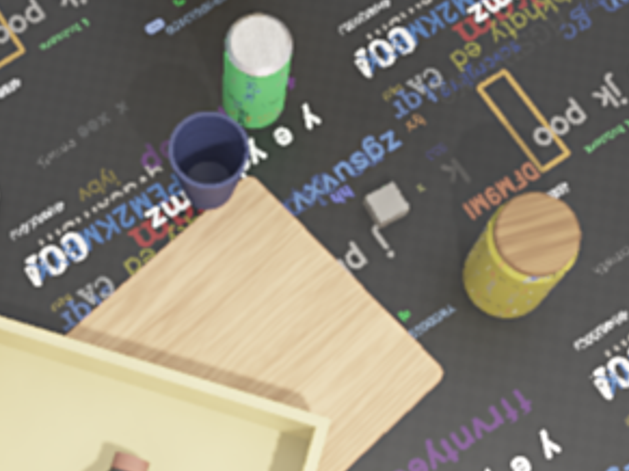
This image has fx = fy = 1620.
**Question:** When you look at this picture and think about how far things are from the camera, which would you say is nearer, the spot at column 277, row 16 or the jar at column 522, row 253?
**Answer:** the jar at column 522, row 253

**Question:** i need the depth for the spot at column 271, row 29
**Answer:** 1.31 metres

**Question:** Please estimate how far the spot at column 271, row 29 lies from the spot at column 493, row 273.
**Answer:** 0.26 metres

